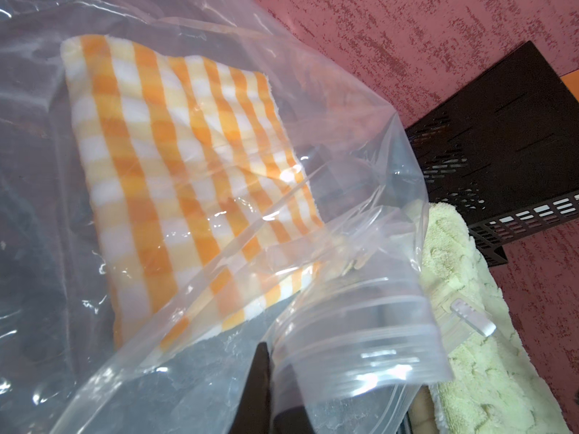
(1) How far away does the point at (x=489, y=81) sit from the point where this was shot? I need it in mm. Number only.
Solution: 470
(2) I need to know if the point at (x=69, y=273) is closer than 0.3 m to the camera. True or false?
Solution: True
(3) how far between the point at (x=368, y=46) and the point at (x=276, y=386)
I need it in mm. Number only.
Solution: 522
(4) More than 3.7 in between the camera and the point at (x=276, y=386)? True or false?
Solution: False
